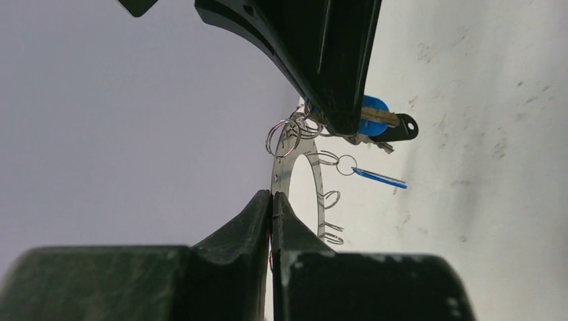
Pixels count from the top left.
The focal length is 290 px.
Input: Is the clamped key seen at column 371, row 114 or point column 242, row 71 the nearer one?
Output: the clamped key seen at column 371, row 114
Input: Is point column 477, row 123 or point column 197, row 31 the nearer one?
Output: point column 477, row 123
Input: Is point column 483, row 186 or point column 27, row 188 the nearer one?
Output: point column 483, row 186
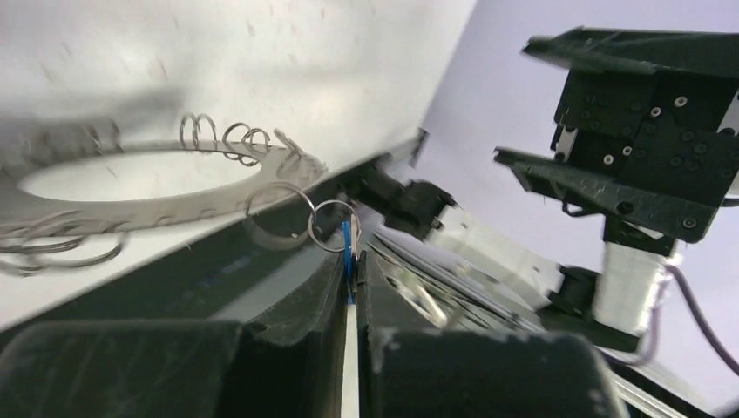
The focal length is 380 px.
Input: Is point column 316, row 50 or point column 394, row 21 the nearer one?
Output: point column 316, row 50
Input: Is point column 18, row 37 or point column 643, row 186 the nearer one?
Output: point column 18, row 37
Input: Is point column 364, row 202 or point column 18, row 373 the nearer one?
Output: point column 18, row 373
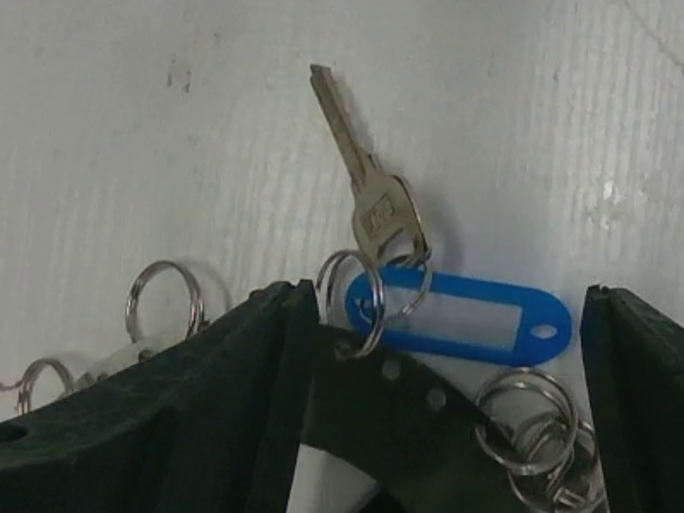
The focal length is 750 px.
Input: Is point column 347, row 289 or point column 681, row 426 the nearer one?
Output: point column 681, row 426
